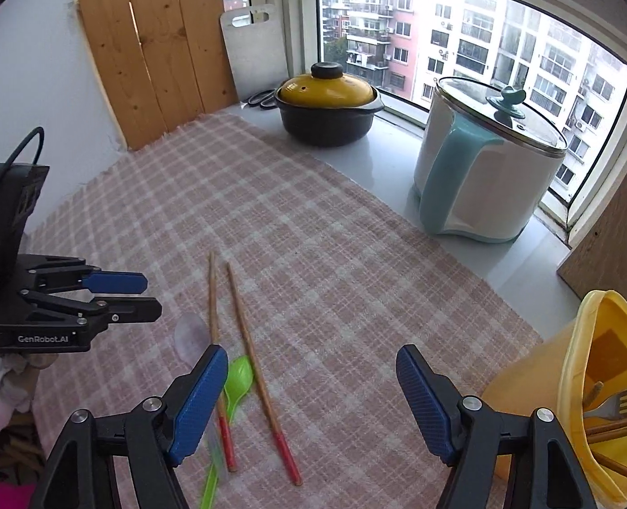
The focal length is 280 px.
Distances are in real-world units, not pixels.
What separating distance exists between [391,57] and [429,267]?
452 millimetres

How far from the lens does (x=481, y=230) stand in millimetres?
270

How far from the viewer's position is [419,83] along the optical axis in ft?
1.425

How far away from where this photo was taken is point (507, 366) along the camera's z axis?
0.200m

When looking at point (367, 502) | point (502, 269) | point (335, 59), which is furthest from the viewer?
point (335, 59)

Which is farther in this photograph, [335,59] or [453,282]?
[335,59]

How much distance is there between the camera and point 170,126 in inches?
19.21

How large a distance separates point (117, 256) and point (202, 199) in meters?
0.141

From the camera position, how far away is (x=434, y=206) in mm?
242

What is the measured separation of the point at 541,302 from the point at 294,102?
424 millimetres

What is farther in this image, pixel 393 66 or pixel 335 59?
pixel 335 59

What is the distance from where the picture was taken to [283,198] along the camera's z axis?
34.0 cm

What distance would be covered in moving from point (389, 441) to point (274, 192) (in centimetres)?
30.5

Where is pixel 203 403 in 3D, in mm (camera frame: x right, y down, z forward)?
(-40, 53, 83)

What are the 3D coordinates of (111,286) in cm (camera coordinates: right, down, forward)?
(-16.7, 2.3, 18.3)

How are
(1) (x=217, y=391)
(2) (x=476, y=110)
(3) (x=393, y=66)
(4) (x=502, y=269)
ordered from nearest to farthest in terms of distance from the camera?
1. (1) (x=217, y=391)
2. (2) (x=476, y=110)
3. (4) (x=502, y=269)
4. (3) (x=393, y=66)

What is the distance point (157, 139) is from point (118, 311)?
0.478 meters

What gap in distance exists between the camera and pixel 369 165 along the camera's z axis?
38.2 cm

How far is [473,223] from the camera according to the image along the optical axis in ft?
0.879

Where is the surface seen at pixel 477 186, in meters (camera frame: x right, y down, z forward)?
(0.160, -0.070, 0.230)

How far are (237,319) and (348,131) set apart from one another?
0.310 m

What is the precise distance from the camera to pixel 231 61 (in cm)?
46.7

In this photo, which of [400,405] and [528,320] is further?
[528,320]
